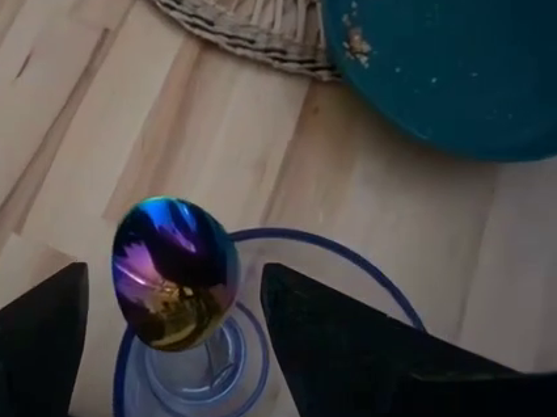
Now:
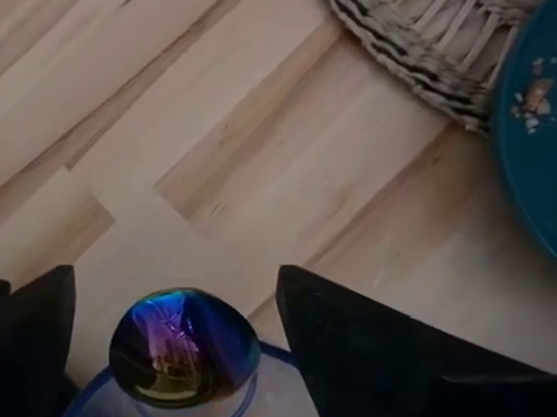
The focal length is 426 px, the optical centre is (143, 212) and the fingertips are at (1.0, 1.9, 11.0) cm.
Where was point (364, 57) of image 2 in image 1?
[227, 54]
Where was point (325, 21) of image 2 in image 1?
[185, 39]
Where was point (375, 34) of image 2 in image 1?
[226, 36]
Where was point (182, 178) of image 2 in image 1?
[126, 198]
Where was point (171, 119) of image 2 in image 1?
[95, 154]
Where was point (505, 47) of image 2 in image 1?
[319, 17]
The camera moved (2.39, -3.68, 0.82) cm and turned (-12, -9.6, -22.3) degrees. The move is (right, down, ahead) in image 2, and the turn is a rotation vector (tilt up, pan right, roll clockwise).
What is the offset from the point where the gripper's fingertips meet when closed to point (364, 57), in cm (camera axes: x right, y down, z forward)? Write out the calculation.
Match in image 1: (227, 54)
Lens distortion: small
Corrected for the turn = (227, 54) rotated by (12, 9.6, 22.3) degrees = (399, -1)
Shift in y = -1 - 57 = -58 px
Pixels from centre = -1 - 212 = -213 px
Depth = (focal length * move down - pixels from centre * move ahead) / shift = (426 * (-3.68) - (-213) * 0.82) / (-58) = (-1567.68 - (-174.66)) / (-58) = -1393.02 / (-58) = 24.0 cm
Right of the camera ≈ 12.6 cm
Down from the camera ≈ -8.9 cm
Offset = (right, down, depth) - fingertips = (12.6, -8.9, 24.0) - (1.0, 1.9, 11.0) = (11.6, -10.8, 13.0) cm
Would the fingertips close on that exact spot? no
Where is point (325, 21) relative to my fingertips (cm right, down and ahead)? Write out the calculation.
Match in image 1: (185, 39)
Lens distortion: small
Corrected for the turn = (185, 39) rotated by (12, 9.6, 22.3) degrees = (360, -35)
Shift in y = -35 - 21 = -56 px
Pixels from centre = -35 - 212 = -247 px
Depth = (focal length * move down - pixels from centre * move ahead) / shift = (426 * (-3.68) - (-247) * 0.82) / (-56) = (-1567.68 - (-202.54)) / (-56) = -1365.14 / (-56) = 24.4 cm
Right of the camera ≈ 10.6 cm
Down from the camera ≈ -11.1 cm
Offset = (right, down, depth) - fingertips = (10.6, -11.1, 24.4) - (1.0, 1.9, 11.0) = (9.6, -13.0, 13.4) cm
Would the fingertips close on that exact spot? no
